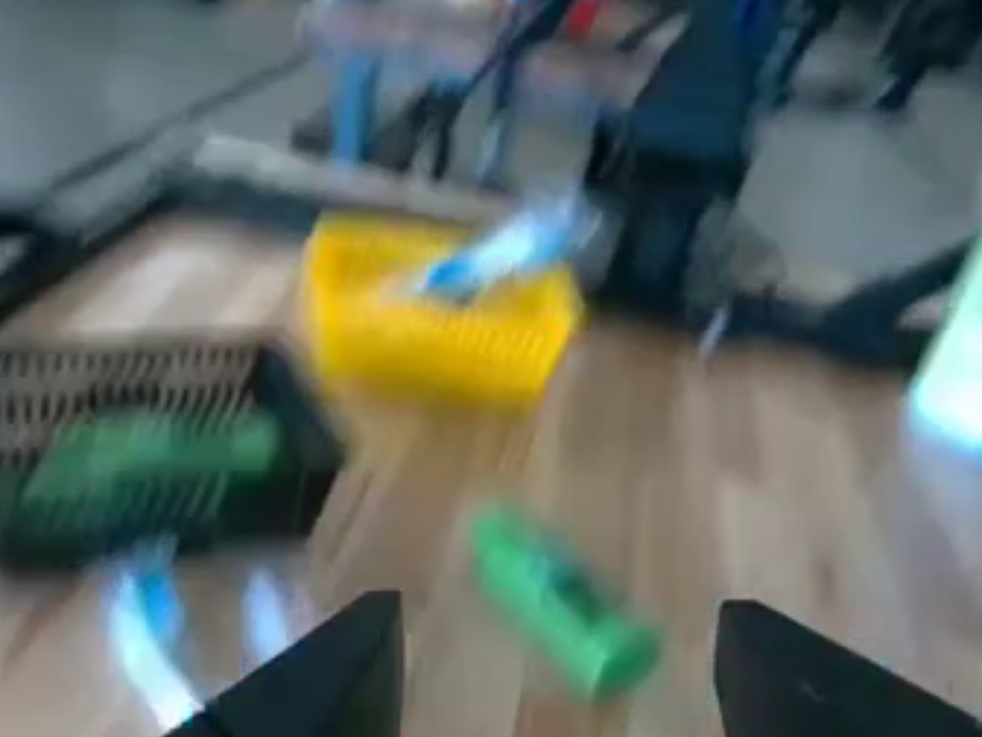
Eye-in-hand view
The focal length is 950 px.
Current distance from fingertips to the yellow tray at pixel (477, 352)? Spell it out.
Seventeen inches.
